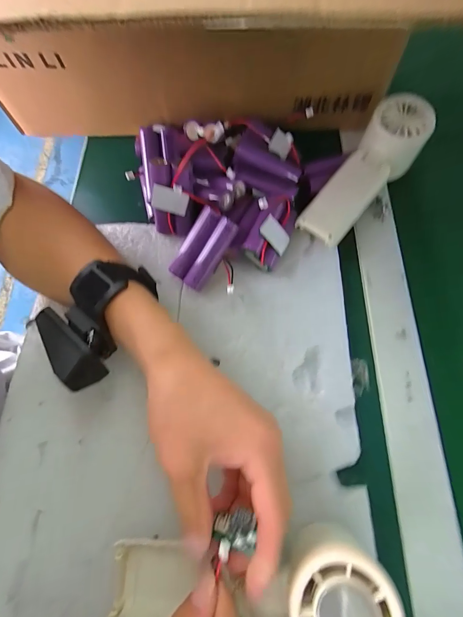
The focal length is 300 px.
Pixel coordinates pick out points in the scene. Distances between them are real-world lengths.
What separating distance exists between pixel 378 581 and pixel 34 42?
0.455 metres

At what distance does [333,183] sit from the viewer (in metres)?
0.291

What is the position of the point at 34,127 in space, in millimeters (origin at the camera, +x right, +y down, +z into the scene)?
(-231, -211, 350)

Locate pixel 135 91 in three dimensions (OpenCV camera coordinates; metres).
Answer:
(-0.097, -0.217, 0.300)

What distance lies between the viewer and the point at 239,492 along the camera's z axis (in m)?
0.196

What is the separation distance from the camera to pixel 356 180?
0.954ft

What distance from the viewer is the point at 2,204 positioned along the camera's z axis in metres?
0.228

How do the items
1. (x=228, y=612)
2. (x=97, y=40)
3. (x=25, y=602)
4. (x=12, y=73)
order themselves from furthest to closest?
(x=12, y=73), (x=97, y=40), (x=25, y=602), (x=228, y=612)

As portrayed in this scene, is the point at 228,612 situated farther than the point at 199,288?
No

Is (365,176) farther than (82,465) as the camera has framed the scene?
Yes

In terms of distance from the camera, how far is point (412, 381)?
25.3 cm

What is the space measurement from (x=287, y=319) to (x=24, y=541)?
0.822 feet

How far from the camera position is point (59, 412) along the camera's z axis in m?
0.239

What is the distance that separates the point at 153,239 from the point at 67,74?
0.579ft

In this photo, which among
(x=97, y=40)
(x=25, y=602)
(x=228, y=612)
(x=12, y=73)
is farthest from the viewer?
(x=12, y=73)

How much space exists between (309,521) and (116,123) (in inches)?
16.90

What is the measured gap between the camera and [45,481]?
0.728ft

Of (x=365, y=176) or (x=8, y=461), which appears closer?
(x=8, y=461)

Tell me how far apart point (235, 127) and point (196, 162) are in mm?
61

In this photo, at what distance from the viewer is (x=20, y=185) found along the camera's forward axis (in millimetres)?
240

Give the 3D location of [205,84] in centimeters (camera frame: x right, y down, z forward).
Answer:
(-2.4, -20.9, 27.9)

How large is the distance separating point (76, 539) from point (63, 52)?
0.391 m

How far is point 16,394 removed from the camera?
242 millimetres
